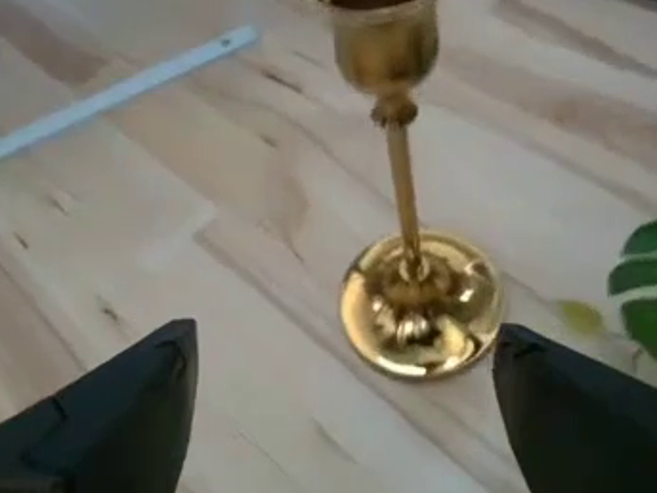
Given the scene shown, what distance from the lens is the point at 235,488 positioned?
0.792 ft

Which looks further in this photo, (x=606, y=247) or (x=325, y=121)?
(x=325, y=121)

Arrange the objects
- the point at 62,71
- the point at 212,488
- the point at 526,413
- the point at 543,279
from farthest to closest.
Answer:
the point at 62,71 > the point at 543,279 > the point at 212,488 > the point at 526,413

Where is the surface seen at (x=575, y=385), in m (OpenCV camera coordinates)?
(0.032, 0.018, 0.081)

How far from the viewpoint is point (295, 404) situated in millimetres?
254

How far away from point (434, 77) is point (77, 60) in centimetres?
23.4

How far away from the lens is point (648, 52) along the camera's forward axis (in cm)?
31.3

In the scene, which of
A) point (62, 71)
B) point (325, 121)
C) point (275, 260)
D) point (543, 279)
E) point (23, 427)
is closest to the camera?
point (23, 427)

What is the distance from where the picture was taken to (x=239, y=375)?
0.868ft

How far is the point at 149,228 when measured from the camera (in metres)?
0.312

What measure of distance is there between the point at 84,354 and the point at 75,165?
0.121 m

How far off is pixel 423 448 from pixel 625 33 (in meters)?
0.233

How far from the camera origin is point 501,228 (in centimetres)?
27.9

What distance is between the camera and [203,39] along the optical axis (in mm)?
381

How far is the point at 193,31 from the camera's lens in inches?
15.23

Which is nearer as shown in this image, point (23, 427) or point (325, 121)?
point (23, 427)

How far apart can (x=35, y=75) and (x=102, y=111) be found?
7.3cm

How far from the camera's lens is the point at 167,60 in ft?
1.236

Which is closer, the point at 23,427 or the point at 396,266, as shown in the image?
the point at 23,427

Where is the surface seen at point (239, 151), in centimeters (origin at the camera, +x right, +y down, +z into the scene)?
(-4.8, -5.0, 32.8)

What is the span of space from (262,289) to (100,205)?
4.36 inches

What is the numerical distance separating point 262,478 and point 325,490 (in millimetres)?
25

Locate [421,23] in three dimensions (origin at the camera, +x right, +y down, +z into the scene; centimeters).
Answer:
(1.9, -4.5, 12.7)
